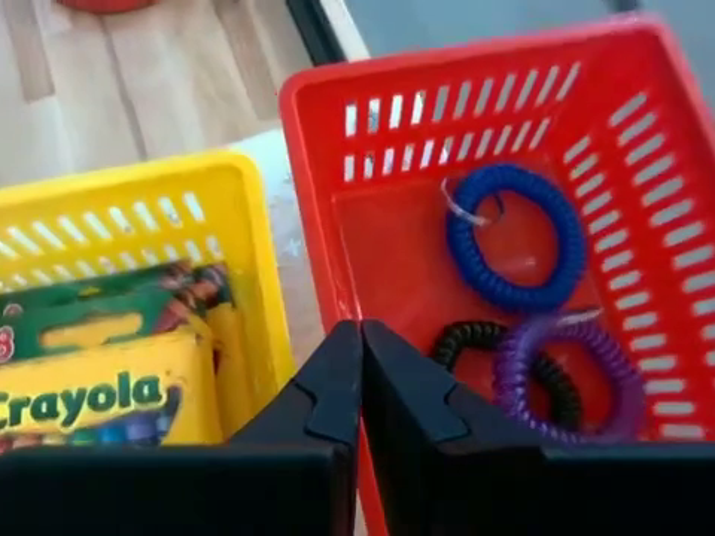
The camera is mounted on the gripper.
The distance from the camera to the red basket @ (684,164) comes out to 194 mm.
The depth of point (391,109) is 199 mm.
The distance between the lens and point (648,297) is 228 mm.
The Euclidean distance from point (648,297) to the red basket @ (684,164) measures 63 mm.
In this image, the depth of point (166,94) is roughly 342 mm.
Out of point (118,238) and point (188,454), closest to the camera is point (188,454).
